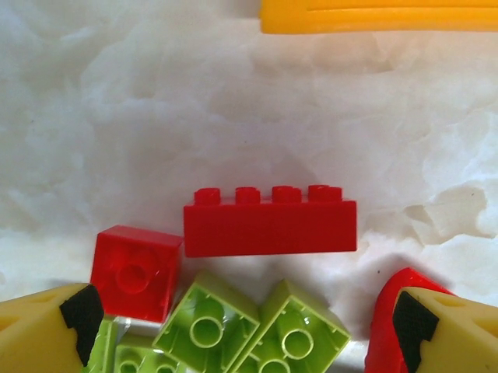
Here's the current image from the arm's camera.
Prompt: Would a gripper entering from the left border of the photo reach the small red lego at (136, 273) sooner than one entering from the right border?
1: no
2: yes
Response: 2

Prompt: Which is horizontally closer to the left edge of the image, the small red lego at (136, 273) or the long red lego at (270, 225)?
1: the long red lego
2: the small red lego
Response: 2

